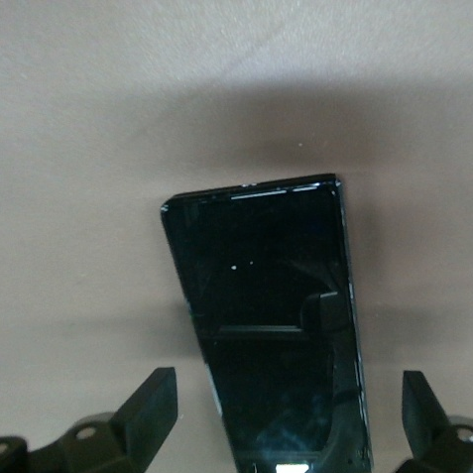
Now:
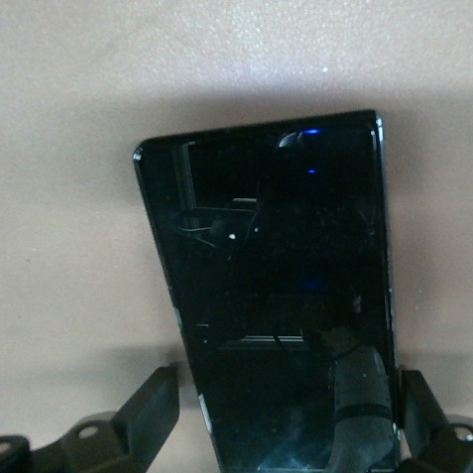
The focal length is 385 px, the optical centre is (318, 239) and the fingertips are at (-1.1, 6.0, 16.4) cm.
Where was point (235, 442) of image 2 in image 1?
[240, 421]
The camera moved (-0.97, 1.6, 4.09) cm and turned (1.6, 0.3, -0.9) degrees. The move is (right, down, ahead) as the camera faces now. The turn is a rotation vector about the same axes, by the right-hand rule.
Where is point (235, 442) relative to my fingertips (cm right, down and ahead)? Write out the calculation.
In image 1: (240, 421)
Lens distortion: small
Without the rotation = (240, 421) rotated by (-1.6, -0.3, 0.9) degrees = (234, 433)
Shift in y = 433 - 442 = -9 px, too small to triangulate
Depth by eye: about 14.5 cm
Right of the camera = (x - centre x) * depth / focal length = (235 - 318) * 14.5 / 385 = -3.1 cm
Down from the camera = (y - centre y) * depth / focal length = (442 - 239) * 14.5 / 385 = 7.6 cm
From the fingertips = (right, down, depth) - fingertips = (-3.1, 7.6, 14.5) - (-1.1, 6.0, 16.4) = (-2.0, 1.6, -1.9) cm
Would closing now pinch that exact spot? maybe
